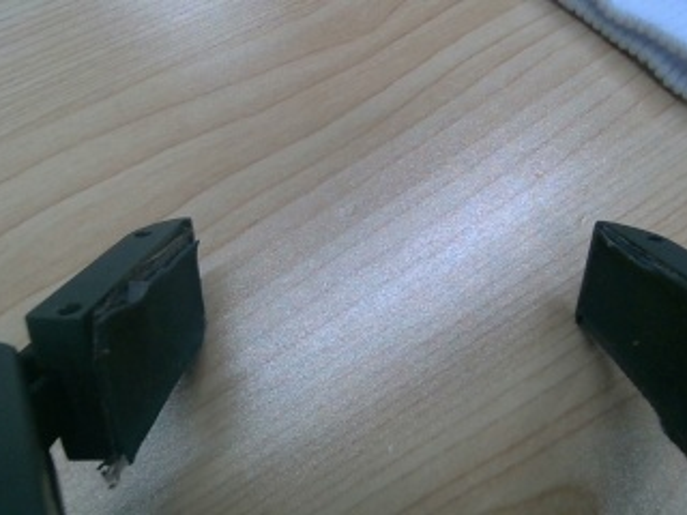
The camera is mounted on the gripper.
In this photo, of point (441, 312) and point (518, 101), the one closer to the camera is point (441, 312).
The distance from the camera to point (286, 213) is 11.3 cm.
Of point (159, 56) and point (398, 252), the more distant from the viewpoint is point (159, 56).
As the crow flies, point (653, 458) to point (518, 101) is 9.2 cm.
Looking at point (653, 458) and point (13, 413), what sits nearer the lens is point (13, 413).
